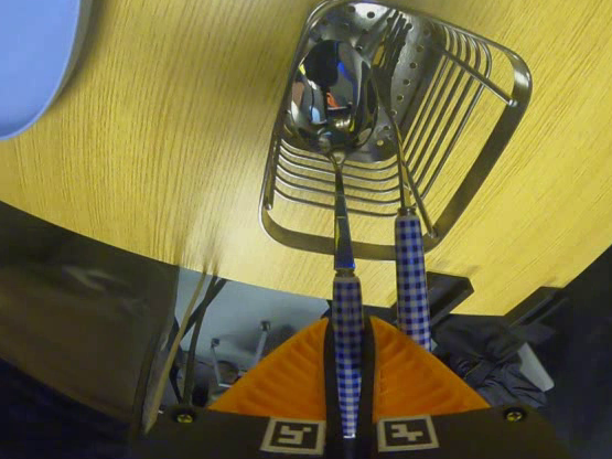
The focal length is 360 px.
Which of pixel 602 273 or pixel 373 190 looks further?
pixel 602 273

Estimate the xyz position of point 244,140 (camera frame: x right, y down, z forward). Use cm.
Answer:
(-3.9, -6.2, 21.6)

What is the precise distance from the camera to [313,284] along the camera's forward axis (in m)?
0.33

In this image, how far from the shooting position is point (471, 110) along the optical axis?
7.54 inches

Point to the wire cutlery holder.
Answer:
(510, 100)

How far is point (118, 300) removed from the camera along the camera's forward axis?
0.36 m

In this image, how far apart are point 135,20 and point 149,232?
0.605 ft

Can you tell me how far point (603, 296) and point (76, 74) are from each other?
2.851 ft

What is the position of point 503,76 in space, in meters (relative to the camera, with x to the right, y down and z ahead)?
(0.117, -0.102, 0.174)

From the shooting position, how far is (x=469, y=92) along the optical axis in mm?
183

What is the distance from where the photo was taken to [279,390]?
94 millimetres

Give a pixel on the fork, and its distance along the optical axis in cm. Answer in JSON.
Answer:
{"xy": [411, 277], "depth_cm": 13.9}

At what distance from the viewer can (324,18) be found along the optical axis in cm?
15.5

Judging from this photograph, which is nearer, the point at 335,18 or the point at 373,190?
the point at 335,18

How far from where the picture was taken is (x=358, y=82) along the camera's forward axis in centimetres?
18.0

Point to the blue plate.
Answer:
[2, 12]

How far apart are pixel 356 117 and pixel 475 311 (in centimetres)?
31.4

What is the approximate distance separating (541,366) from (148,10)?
0.89 meters

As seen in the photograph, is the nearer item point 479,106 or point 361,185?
point 479,106

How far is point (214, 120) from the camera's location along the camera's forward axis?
0.20 meters

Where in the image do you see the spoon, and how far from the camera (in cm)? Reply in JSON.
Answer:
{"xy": [331, 95], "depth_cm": 18.6}
